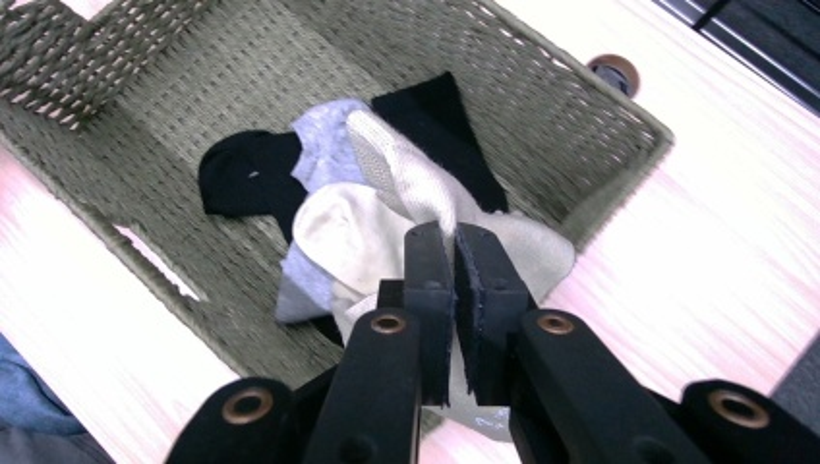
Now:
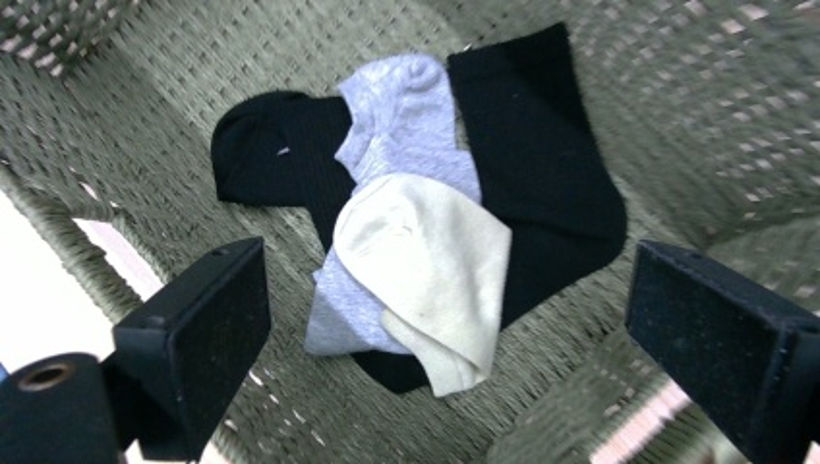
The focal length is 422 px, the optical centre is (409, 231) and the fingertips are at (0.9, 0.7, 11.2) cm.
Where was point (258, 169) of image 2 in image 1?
[235, 188]
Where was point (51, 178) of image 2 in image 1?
[89, 197]
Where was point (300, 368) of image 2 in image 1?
[275, 334]
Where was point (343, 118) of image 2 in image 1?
[296, 147]
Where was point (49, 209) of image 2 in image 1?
[94, 213]
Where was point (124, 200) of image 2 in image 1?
[135, 215]
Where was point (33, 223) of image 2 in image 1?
[85, 221]
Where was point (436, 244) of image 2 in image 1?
[366, 229]
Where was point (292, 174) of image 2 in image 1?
[261, 190]
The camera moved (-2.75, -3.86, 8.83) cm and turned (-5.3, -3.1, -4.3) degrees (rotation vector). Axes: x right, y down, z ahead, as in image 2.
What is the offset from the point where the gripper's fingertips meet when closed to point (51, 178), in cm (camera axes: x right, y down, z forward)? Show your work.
Match in image 1: (89, 197)
Lens distortion: small
With the camera's turn undone = (89, 197) rotated by (5.3, 3.1, 4.3) degrees = (124, 137)
Shift in x = 124 - 51 = 73 px
Pixels from centre = 124 - 409 = -285 px
Depth = (focal length × move right - pixels from centre × move ahead) / shift = (422 × (-2.75) - (-285) × 8.83) / 73 = (-1160.5 - (-2516.55)) / 73 = 1356.05 / 73 = 18.6 cm
Right of the camera ≈ -16.0 cm
Down from the camera ≈ -2.4 cm
From the fingertips = (right, down, depth) - fingertips = (-16.0, -2.4, 18.6) - (0.9, 0.7, 11.2) = (-16.9, -3.1, 7.4) cm
Between the fingers? no
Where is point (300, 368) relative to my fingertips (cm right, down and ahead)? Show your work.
Match in image 1: (275, 334)
Lens distortion: small
With the camera's turn undone = (275, 334) rotated by (5.3, 3.1, 4.3) degrees = (296, 283)
Shift in y = 283 - 368 = -85 px
Pixels from centre = 283 - 231 = 52 px
Depth = (focal length × move down - pixels from centre × move ahead) / shift = (422 × (-3.86) - 52 × 8.83) / (-85) = (-1628.92 - 459.16) / (-85) = -2088.08 / (-85) = 24.6 cm
Right of the camera = (x - centre x) × depth / focal length = (300 - 409) × 24.6 / 422 = -6.4 cm
Down from the camera = (y - centre y) × depth / focal length = (368 - 231) × 24.6 / 422 = 8.0 cm
From the fingertips = (right, down, depth) - fingertips = (-6.4, 8.0, 24.6) - (0.9, 0.7, 11.2) = (-7.3, 7.3, 13.4) cm
Between the fingers? no
